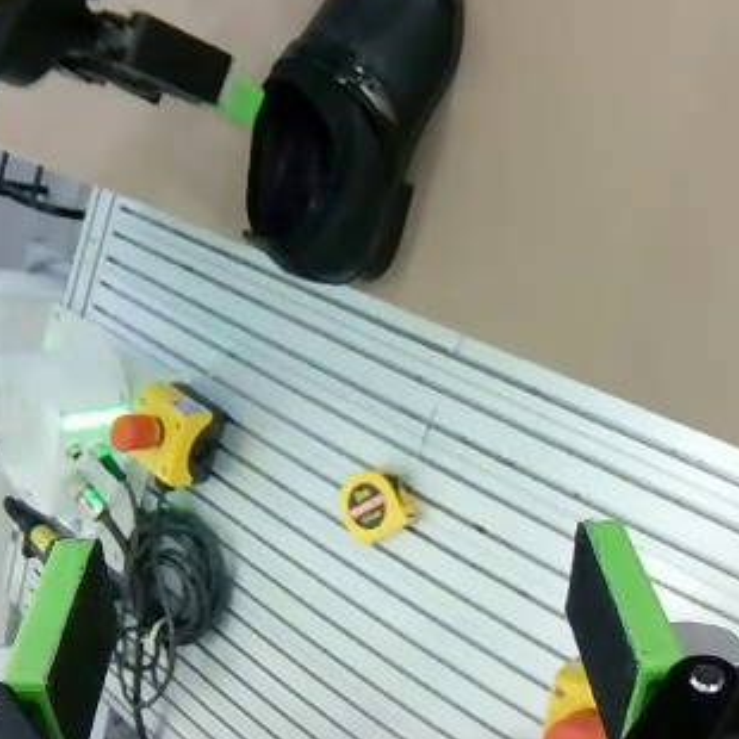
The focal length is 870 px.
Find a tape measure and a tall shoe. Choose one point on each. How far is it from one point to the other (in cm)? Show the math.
Tape measure: pixel (377, 504), depth: about 71.2 cm
Tall shoe: pixel (356, 91), depth: about 50.0 cm
Offset across the image: about 29.4 cm
Depth offset = 71.2 - 50.0 = 21.2 cm
Straight-line distance = sqrt(offset across the image^2 + depth offset^2) = sqrt(29.4^2 + 21.2^2) = 36.2 cm
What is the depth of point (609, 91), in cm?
47.9
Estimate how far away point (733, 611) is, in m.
0.536
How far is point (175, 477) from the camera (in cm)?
82.0
